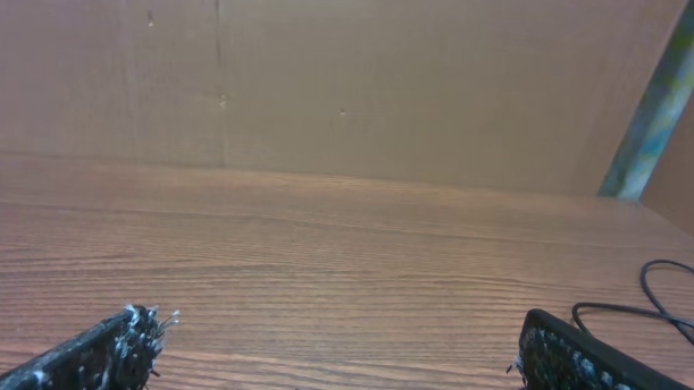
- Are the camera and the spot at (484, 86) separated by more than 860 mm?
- no
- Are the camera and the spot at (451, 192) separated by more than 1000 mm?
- no
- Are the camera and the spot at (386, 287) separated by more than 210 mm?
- yes
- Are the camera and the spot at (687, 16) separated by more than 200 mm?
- yes
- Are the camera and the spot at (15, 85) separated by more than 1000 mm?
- no
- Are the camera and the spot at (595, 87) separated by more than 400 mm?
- yes
